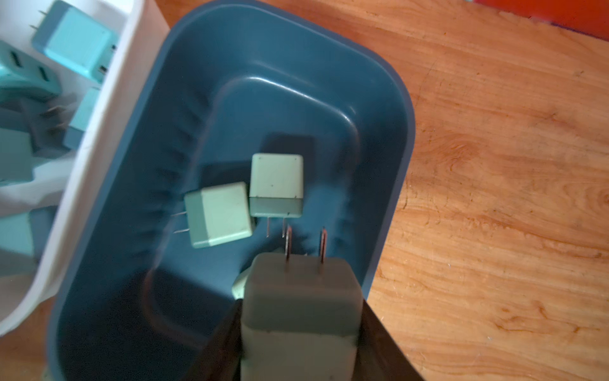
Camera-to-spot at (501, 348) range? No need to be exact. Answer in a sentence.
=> The spot at (501, 348) appears at a camera distance of 20 cm.
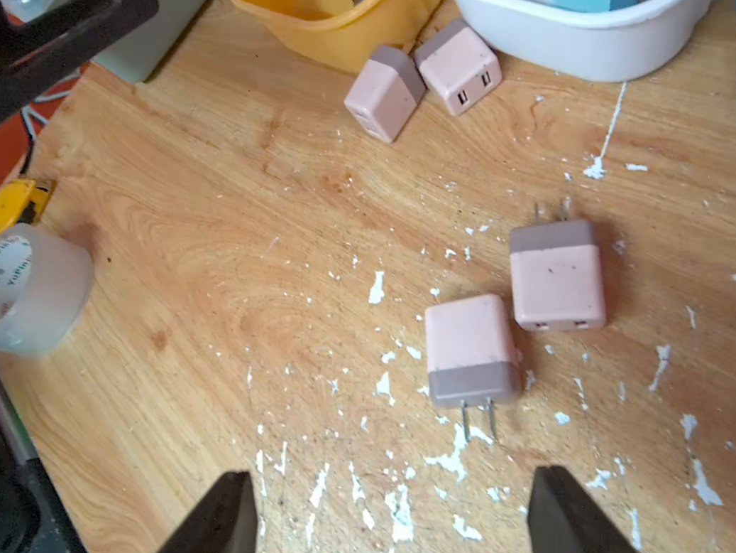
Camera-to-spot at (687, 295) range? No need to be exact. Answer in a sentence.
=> The spot at (687, 295) appears at a camera distance of 22 cm.
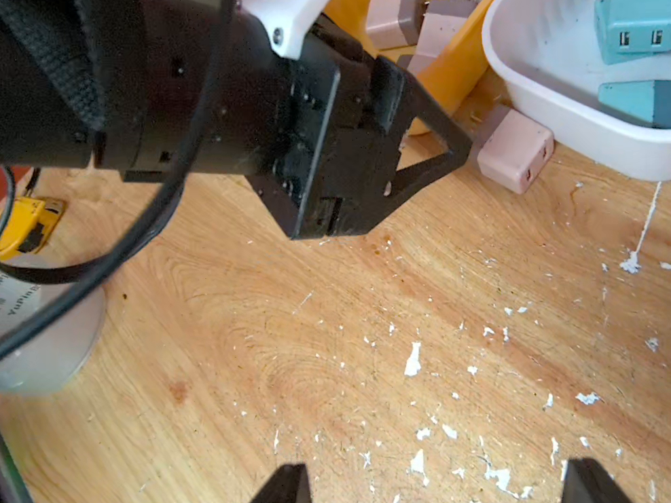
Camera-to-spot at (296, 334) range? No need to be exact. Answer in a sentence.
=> The spot at (296, 334) appears at a camera distance of 33 cm.
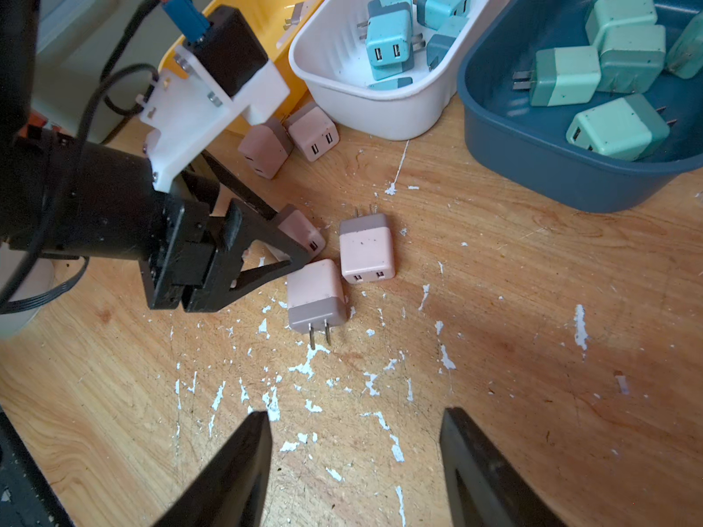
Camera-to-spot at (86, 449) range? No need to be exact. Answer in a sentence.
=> The spot at (86, 449) appears at a camera distance of 26 cm.
